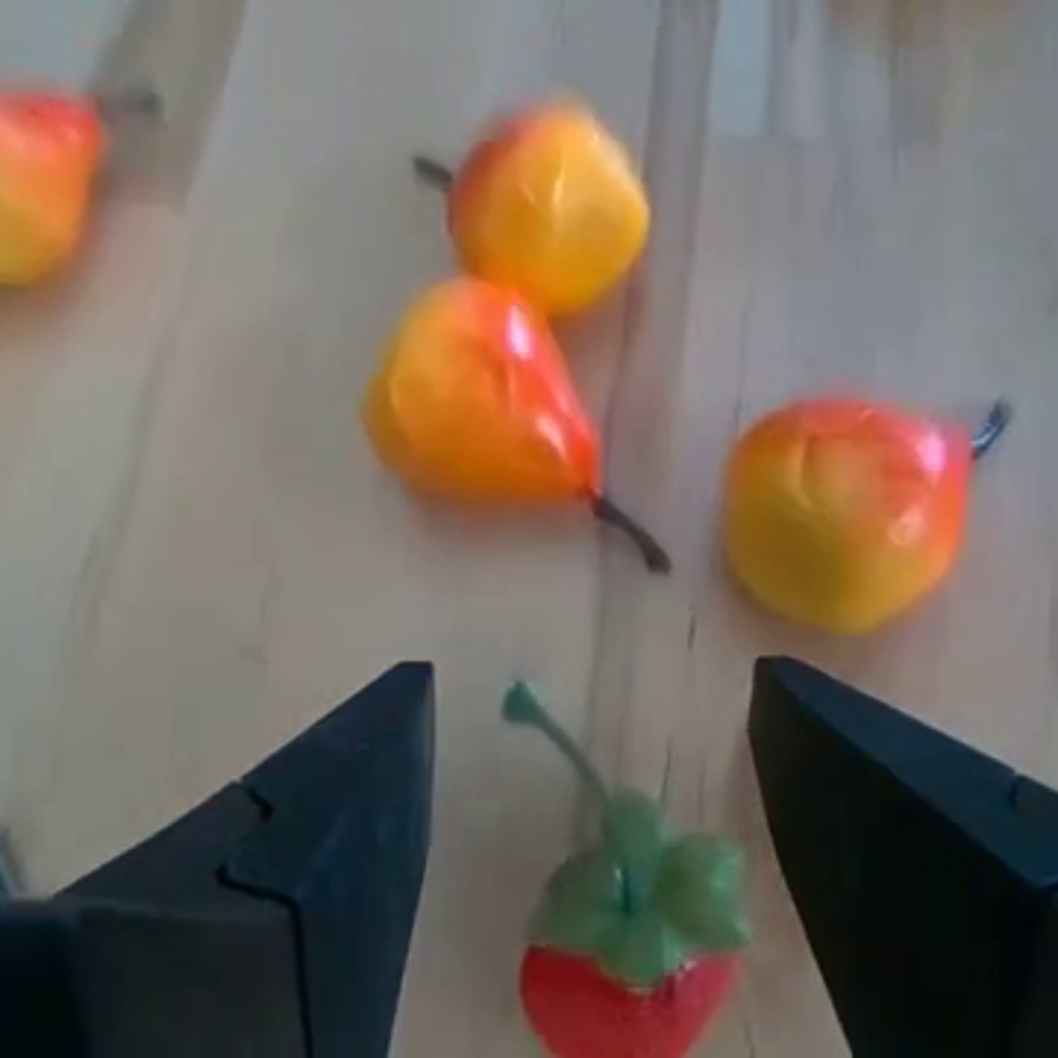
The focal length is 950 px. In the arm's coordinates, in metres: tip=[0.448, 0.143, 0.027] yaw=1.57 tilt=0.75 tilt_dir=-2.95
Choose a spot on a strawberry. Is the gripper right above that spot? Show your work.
Strawberry: at (624, 947)
Where the gripper would land: (627, 732)
Offset right in the image ≈ 0.000 m
Offset up in the image ≈ -0.027 m
Image right, in the arm's axes = (cos(yaw), sin(yaw)) = (cos(1.57), sin(1.57)) = (0.001, 1.000)
Image up, in the arm's axes = (-sin(yaw), cos(yaw)) = (-1.000, 0.001)
Move = offset right × image right + offset up × image up = 0.000 × (0.001, 1.000) + (-0.027) × (-1.000, 0.001) = (0.027, 0.000) m
New position = tip + move = (0.448, 0.143) + (0.027, 0.000) = (0.475, 0.143) m
Distance to move = √(0.027² + 0.000²) = 0.027 m
Lined up (within 0.02 m)? 0.027 ≥ 0.02, so no
